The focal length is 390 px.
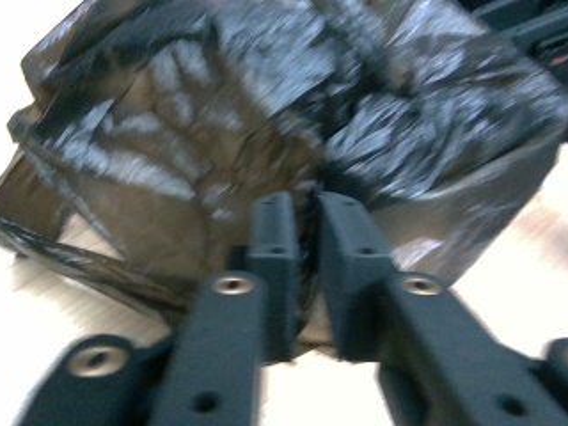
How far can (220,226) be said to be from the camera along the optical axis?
142 millimetres

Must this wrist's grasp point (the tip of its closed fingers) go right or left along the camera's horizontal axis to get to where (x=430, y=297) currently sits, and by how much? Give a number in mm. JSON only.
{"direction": "right", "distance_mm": 21}

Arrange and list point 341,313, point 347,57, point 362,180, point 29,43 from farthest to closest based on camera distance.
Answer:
point 29,43, point 347,57, point 362,180, point 341,313

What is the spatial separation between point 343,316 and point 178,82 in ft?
0.372

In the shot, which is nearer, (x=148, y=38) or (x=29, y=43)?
(x=148, y=38)

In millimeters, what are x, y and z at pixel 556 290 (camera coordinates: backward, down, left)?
(-313, 61, -216)

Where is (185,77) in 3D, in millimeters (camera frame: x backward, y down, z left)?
(-148, -53, 39)

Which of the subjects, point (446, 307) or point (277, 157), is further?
point (277, 157)

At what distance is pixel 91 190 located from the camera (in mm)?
160

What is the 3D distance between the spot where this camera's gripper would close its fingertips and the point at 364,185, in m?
0.027

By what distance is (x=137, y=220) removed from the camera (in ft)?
0.519

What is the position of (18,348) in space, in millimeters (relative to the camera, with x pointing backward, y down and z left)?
(-175, 65, 126)

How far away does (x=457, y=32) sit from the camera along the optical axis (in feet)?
0.497

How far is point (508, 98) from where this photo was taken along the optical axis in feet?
0.459

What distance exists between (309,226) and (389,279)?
5.2 cm

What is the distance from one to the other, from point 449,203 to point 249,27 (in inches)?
3.90

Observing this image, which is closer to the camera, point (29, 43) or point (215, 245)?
point (215, 245)

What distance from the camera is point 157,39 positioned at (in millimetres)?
153

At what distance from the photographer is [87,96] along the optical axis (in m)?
0.161

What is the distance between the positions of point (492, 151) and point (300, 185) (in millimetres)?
68

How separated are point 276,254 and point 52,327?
0.163m

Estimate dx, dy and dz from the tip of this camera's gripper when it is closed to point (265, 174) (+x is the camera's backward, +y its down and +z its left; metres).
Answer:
(-0.022, -0.020, 0.012)

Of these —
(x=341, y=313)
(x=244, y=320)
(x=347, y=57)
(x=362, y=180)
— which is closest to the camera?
(x=244, y=320)

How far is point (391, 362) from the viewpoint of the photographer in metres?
0.073

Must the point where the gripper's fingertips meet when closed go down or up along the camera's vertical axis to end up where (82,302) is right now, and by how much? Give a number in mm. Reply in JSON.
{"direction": "down", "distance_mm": 41}

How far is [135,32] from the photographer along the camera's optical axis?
15.6 centimetres

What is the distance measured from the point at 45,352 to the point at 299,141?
0.158 m
